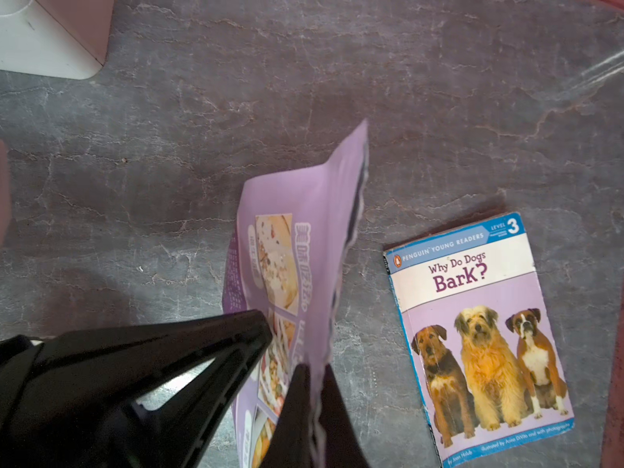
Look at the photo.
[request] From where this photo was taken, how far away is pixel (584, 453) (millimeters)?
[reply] 314
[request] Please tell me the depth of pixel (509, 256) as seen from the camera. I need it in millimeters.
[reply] 283
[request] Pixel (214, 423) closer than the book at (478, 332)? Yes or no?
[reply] yes
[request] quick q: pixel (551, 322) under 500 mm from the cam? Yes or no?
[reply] yes
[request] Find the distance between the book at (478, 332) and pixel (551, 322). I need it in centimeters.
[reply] 10.3
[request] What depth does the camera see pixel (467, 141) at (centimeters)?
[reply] 30.6
